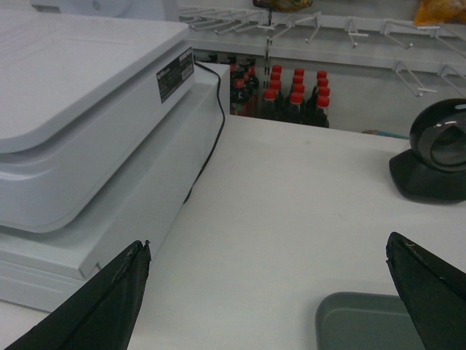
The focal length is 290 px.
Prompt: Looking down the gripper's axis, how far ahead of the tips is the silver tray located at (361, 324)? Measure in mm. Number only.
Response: 91

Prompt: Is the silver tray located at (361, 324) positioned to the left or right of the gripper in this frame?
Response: right

